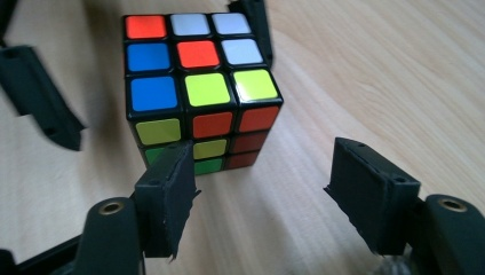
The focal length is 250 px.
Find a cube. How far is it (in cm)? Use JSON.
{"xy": [203, 94], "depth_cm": 7.6}
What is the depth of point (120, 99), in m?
0.15
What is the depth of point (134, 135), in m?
0.08
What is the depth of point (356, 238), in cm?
12.9
